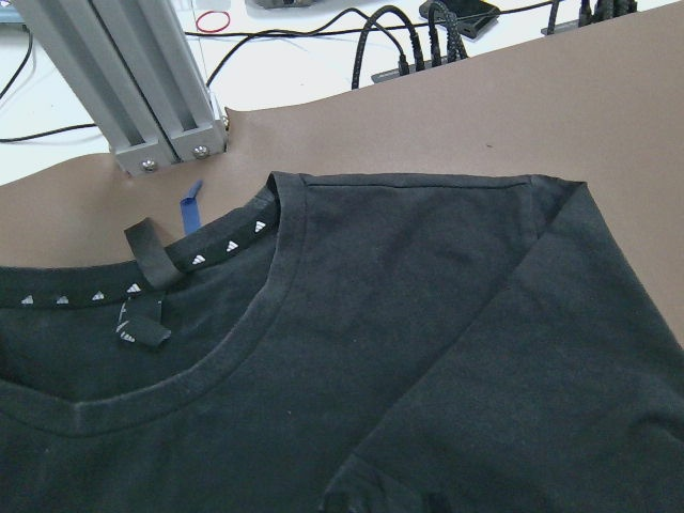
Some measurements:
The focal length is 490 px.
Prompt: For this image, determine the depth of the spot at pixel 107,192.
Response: About 307 mm.

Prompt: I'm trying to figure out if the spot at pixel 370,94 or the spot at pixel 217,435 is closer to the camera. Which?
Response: The spot at pixel 217,435.

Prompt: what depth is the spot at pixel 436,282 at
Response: About 257 mm.

